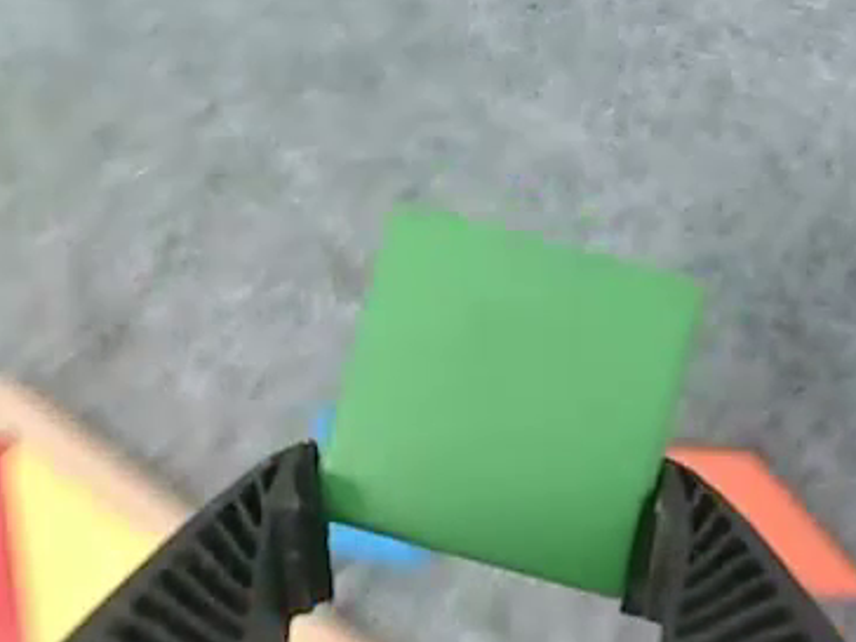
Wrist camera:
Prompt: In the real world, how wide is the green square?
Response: 1.4 in

